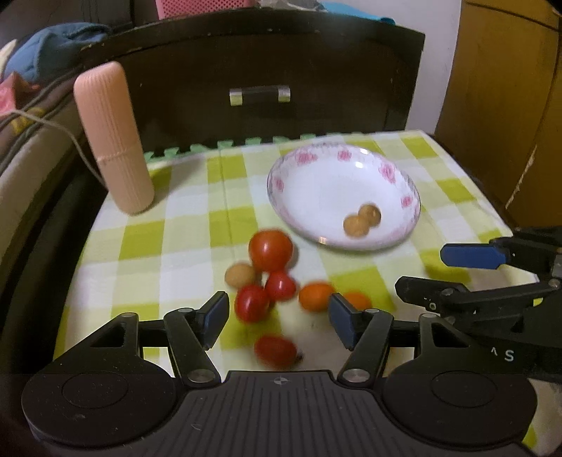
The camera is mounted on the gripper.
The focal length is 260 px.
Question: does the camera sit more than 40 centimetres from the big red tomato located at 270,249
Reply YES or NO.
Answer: NO.

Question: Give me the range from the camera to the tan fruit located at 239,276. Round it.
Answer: 23 centimetres or so.

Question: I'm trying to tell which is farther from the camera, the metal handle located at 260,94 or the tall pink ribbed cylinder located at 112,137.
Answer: Probably the metal handle.

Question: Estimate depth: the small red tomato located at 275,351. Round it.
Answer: The depth is 19 centimetres.

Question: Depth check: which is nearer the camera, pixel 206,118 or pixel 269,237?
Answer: Going with pixel 269,237.

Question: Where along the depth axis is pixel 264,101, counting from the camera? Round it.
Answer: Maybe 36 centimetres.

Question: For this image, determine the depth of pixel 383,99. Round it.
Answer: About 39 centimetres.

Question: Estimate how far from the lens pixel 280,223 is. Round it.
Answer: Pixel 280,223 sits about 30 centimetres away.

